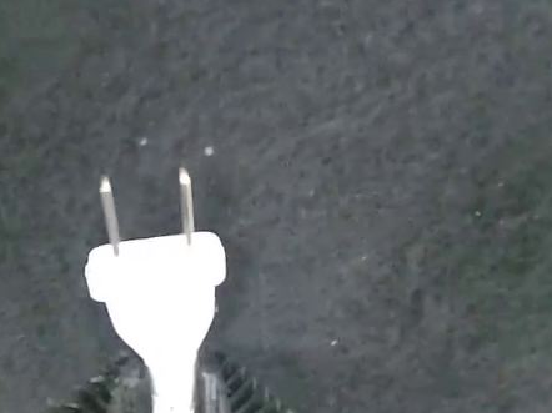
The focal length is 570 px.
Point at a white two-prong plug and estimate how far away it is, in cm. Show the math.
Location: (156, 291)
Endpoints: (85, 279), (214, 304)
Span in the image = sqrt((214 - 85)**2 + (304 - 279)**2) = 131 px
Actual span ~ 2.5 cm
Depth = focal length * actual span / span in the image = 570 * 2.5 / 131 = 10.9 cm
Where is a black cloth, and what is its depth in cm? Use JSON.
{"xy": [420, 185], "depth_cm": 10.8}
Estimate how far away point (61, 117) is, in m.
0.099
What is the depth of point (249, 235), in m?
0.109
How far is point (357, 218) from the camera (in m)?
0.110
